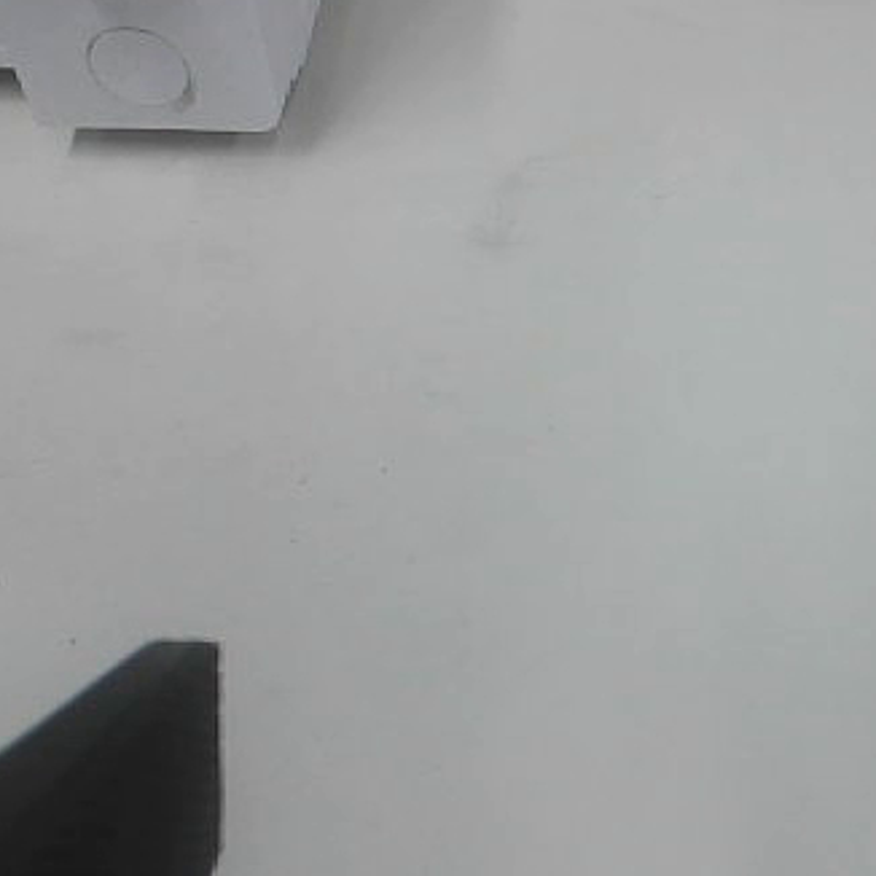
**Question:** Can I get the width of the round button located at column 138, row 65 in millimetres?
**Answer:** 35 millimetres

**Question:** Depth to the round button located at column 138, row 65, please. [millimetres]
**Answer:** 489 millimetres

